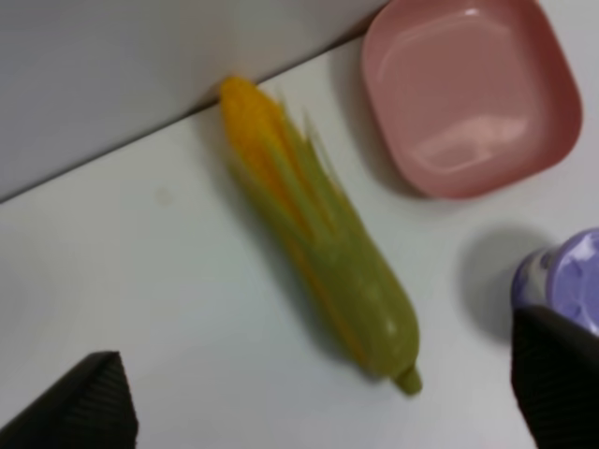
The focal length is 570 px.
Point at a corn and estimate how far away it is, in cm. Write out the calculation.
Location: (346, 303)
Opposite edges: (232, 78), (408, 393)
Size in pixels = sqrt((408 - 232)^2 + (393 - 78)^2) = 361 px
Real size ≈ 20.5 cm
Distance = focal length * real size / size in pixels = 570 * 20.5 / 361 = 32.4 cm
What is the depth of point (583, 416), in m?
0.095
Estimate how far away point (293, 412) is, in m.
0.309
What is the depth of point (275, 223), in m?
0.318
